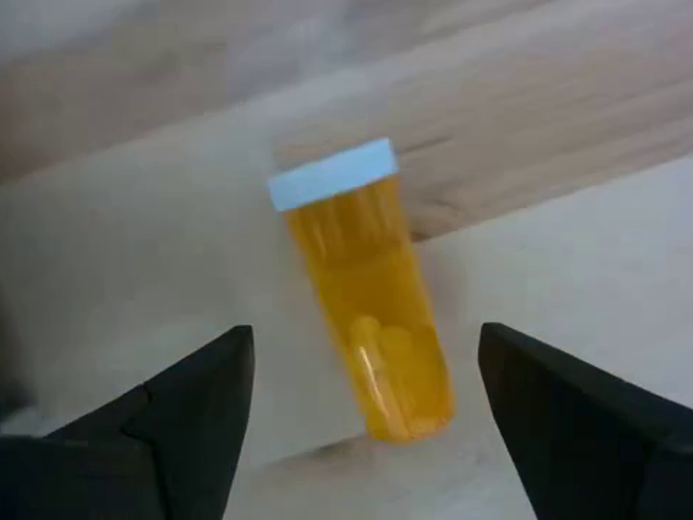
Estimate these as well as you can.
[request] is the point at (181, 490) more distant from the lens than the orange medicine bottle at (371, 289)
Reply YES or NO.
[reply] NO
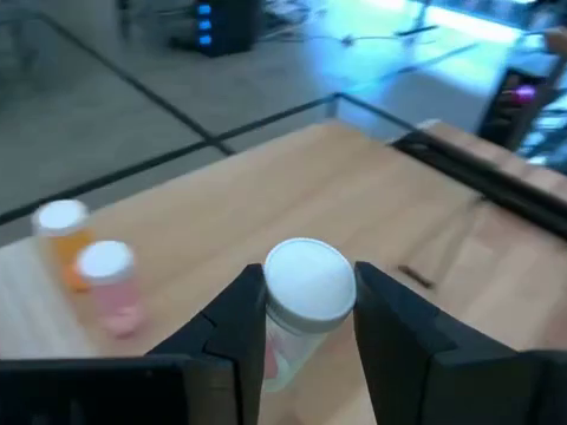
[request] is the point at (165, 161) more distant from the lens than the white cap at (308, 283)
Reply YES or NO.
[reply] YES
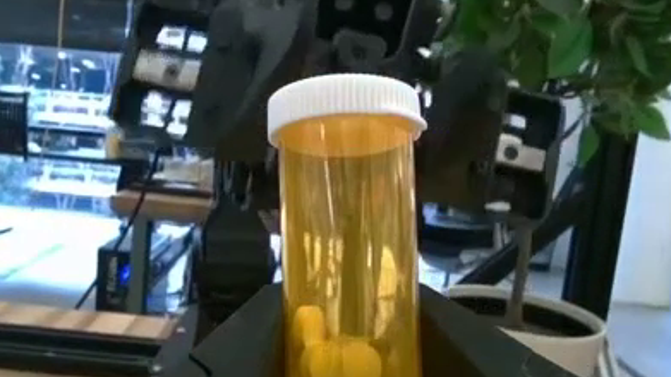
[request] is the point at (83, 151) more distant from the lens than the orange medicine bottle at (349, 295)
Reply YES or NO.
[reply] YES
